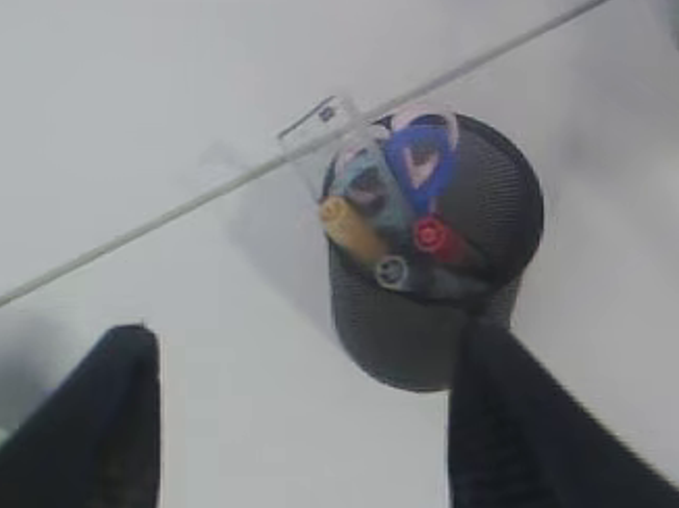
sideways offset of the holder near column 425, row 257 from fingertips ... 1.8 in right
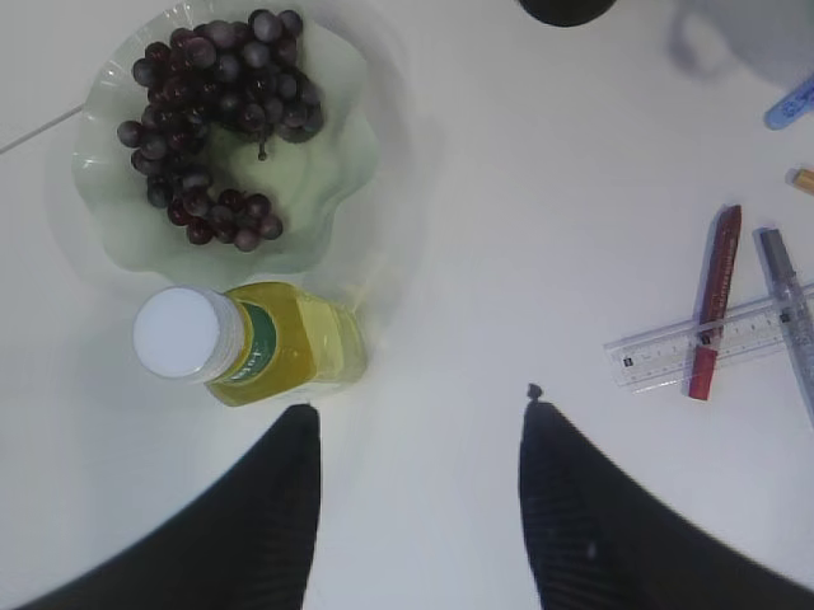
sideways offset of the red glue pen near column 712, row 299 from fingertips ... 7.7 in right
